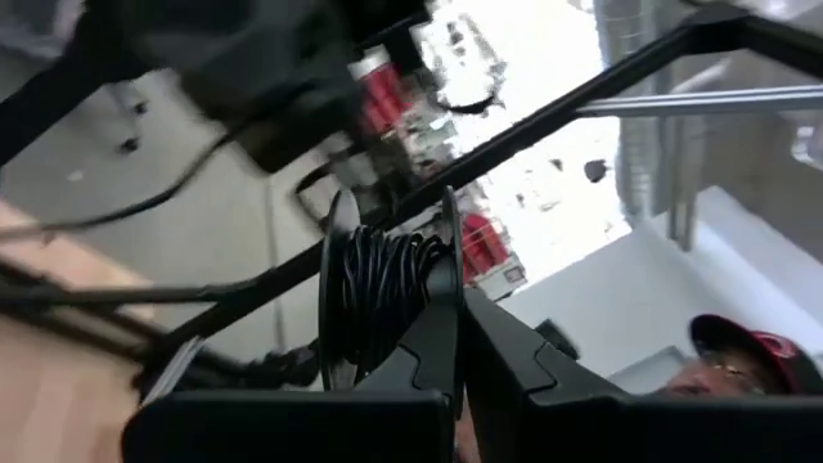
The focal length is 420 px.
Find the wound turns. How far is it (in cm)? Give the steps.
Pixel: (379, 302)
Edges: (346, 358), (406, 234)
Size in pixels = √((406 − 346)² + (358 − 234)²) = 138 px
Actual size ≈ 3.7 cm
Distance = focal length × actual size / size in pixels = 420 × 3.7 / 138 = 11.3 cm
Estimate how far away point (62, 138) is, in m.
1.84
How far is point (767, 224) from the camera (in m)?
2.88
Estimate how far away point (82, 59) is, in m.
0.42
